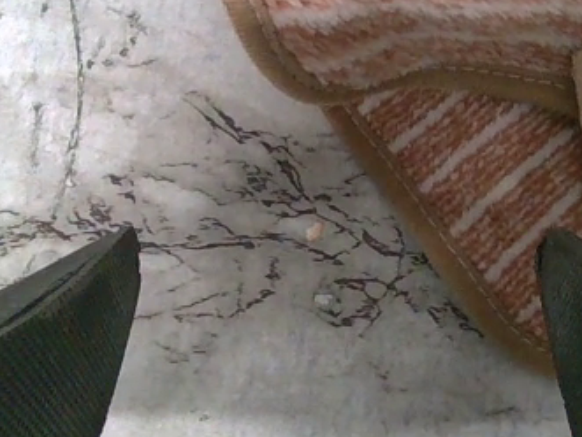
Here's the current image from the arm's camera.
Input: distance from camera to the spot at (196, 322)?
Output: 17.9 centimetres
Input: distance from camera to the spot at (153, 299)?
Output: 18.0 centimetres
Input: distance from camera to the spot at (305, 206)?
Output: 18.2 centimetres
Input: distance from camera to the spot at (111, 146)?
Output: 18.8 centimetres
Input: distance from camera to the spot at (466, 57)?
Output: 16.3 centimetres
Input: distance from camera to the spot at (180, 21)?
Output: 19.3 centimetres
